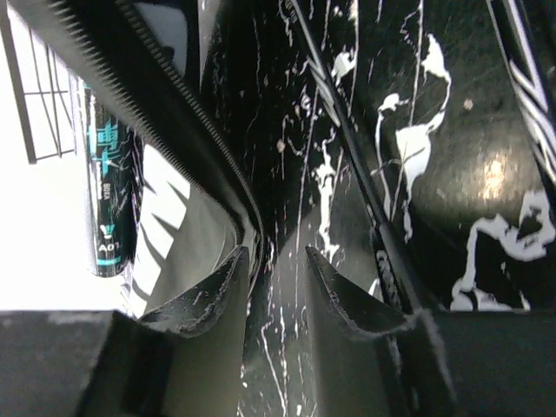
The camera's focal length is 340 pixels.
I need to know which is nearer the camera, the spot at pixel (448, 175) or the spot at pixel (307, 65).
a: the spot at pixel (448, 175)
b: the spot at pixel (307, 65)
a

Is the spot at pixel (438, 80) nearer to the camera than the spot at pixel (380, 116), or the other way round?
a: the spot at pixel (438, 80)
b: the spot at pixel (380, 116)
a

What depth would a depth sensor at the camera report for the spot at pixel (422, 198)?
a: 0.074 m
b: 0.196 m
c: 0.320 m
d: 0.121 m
d

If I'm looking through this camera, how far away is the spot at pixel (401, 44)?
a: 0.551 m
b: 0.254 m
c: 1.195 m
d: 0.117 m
d

